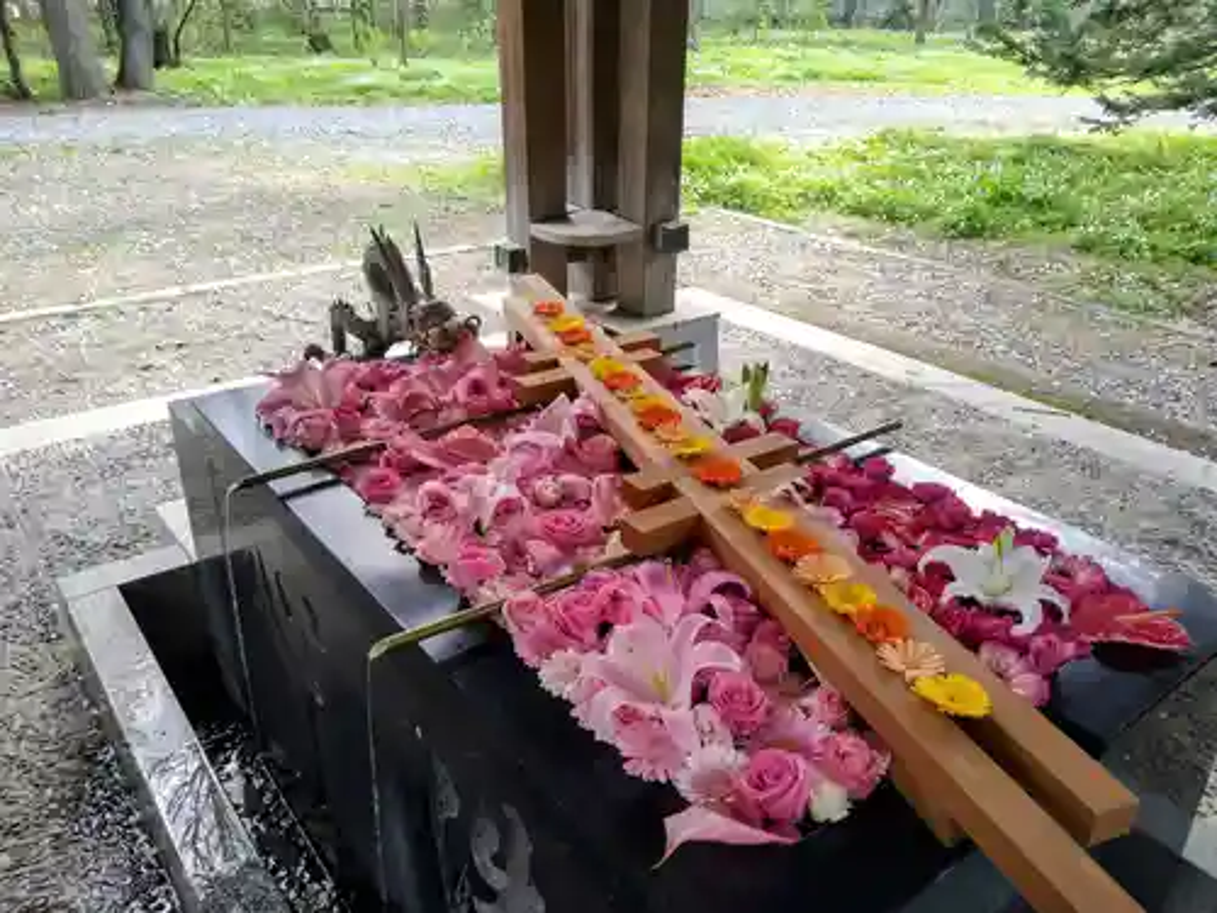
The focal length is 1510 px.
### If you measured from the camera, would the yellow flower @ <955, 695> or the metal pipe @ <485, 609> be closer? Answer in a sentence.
For the yellow flower @ <955, 695> versus the metal pipe @ <485, 609>, closer to the camera is the yellow flower.

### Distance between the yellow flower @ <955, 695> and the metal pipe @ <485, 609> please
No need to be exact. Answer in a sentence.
From the yellow flower @ <955, 695> to the metal pipe @ <485, 609> it is 0.6 m.

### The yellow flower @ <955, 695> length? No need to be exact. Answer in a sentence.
Judging from the image, the yellow flower @ <955, 695> is about 0.1 m long.

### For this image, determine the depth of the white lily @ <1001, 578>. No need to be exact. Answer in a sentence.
The distance from the camera to the white lily @ <1001, 578> is 1.9 m.

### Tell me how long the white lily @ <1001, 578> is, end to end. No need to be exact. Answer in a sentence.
The estimate for the length of the white lily @ <1001, 578> is 0.2 m.

